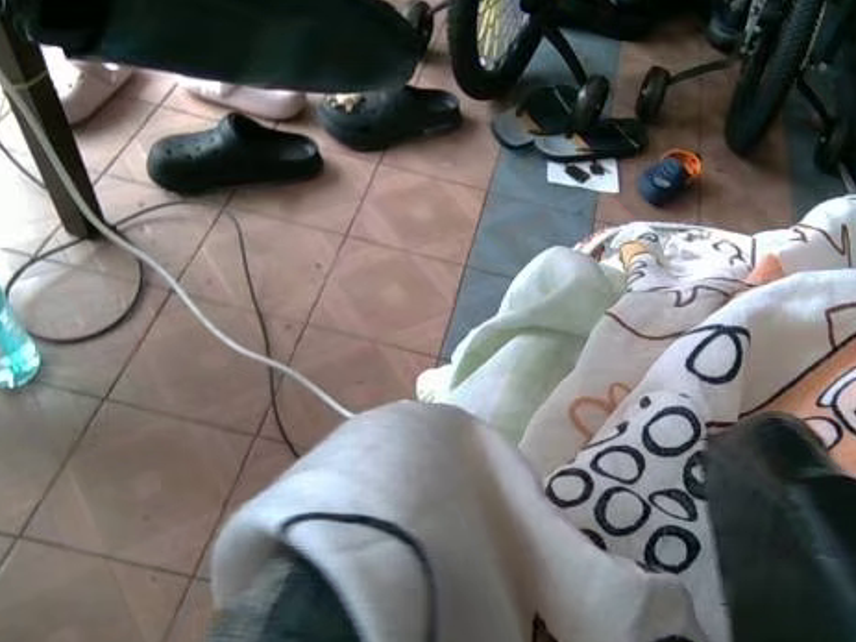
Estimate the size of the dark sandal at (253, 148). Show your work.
Actual size ≈ 24.6 cm
Edges: (149, 162), (310, 141)
Size in pixels = sqrt((310 - 149)^2 + (162 - 141)^2) = 162 px
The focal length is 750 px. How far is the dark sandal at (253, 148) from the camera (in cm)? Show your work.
Depth = focal length * actual size / size in pixels = 750 * 24.6 / 162 = 113.9 cm
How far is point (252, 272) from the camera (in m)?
1.094
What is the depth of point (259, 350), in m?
1.020
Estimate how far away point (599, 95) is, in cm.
134.3
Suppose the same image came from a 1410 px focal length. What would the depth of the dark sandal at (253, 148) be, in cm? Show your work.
Depth = focal length * actual size / size in pixels = 1410 * 24.6 / 162 = 214.1 cm
